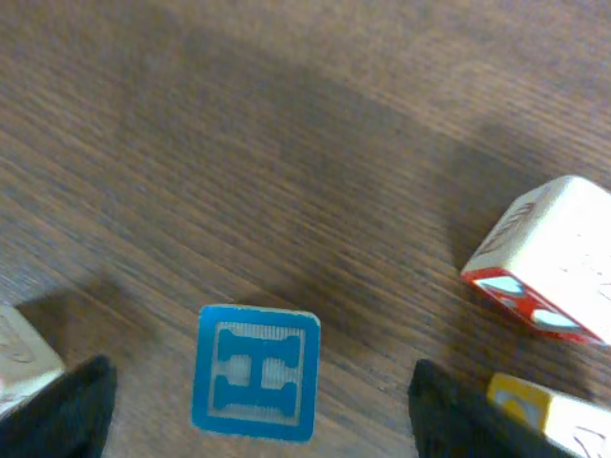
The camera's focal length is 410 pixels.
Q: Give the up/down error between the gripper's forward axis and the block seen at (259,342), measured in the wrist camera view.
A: About 0.4 cm up.
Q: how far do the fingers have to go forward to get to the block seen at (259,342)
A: Close to 0.8 cm.
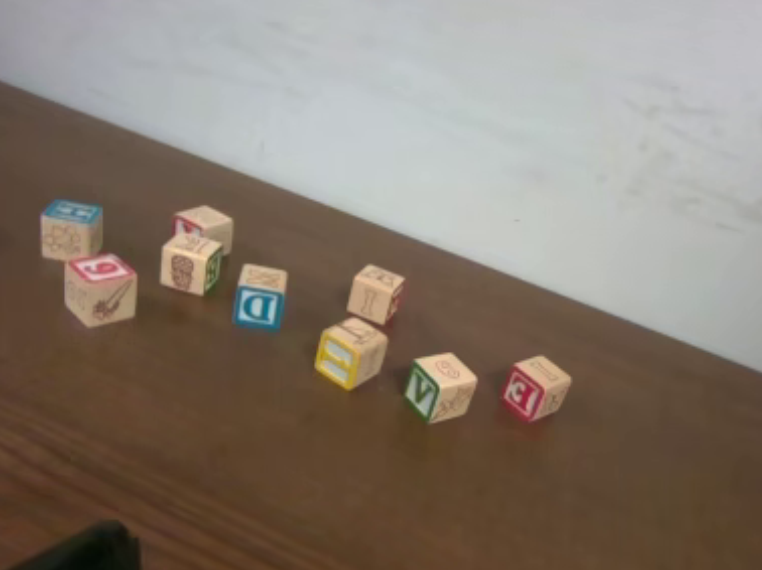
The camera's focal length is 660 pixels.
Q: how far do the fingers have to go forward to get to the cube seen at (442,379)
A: Close to 27.1 cm.
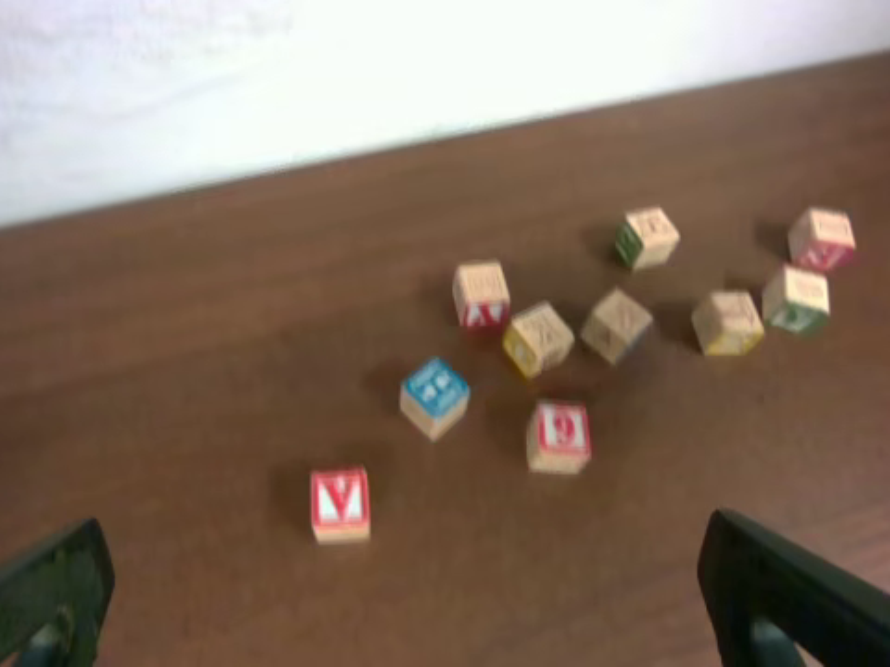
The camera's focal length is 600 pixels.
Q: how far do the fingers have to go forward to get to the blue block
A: Close to 24.0 cm.
